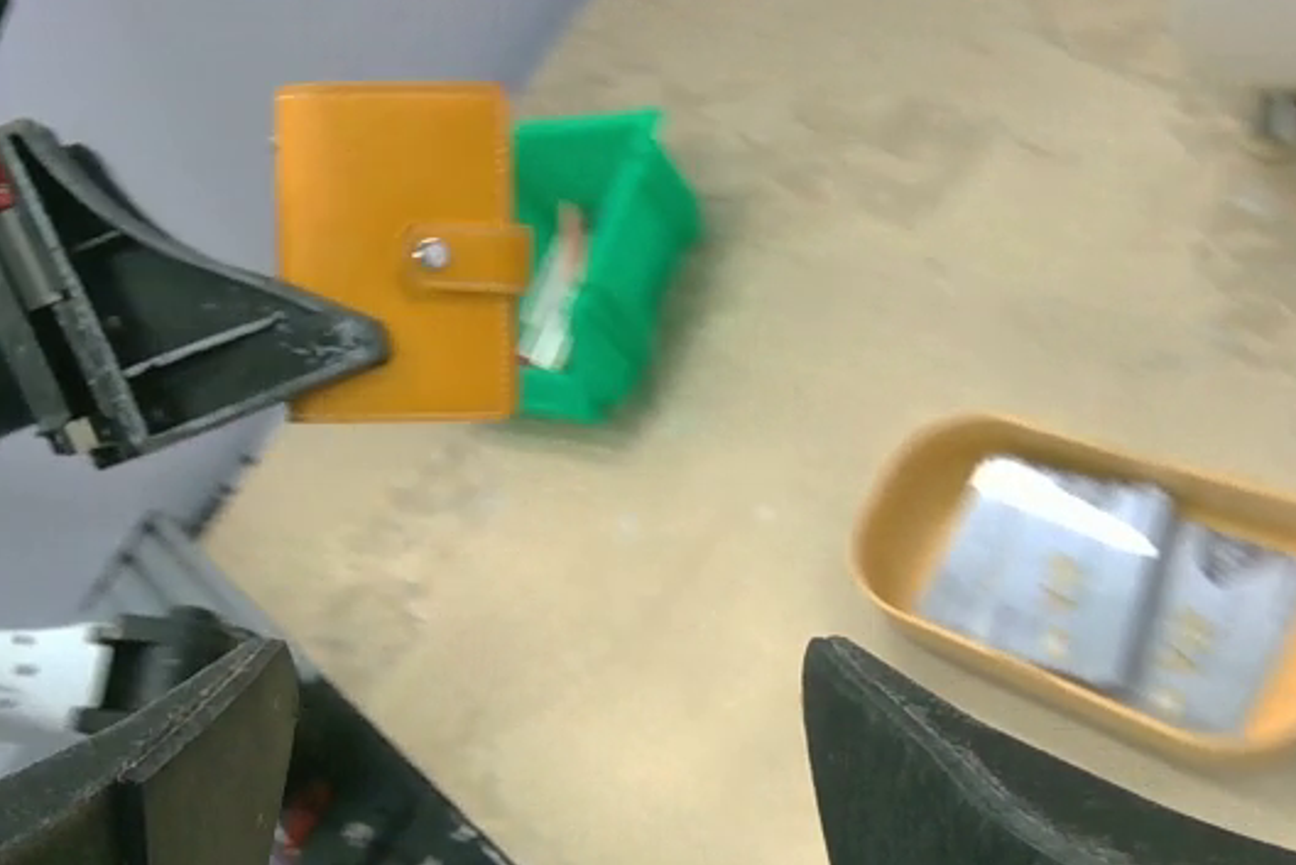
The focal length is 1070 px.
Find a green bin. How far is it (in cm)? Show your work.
Pixel: (594, 162)
Endpoints: (606, 116), (612, 413)
Apparent size = sqrt((612 - 606)^2 + (413 - 116)^2) = 297 px
Physical size: about 17.6 cm
Depth = focal length * physical size / apparent size = 1070 * 17.6 / 297 = 63.4 cm
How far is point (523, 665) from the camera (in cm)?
60.2
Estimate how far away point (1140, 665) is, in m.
0.421
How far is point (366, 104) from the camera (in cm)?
32.1
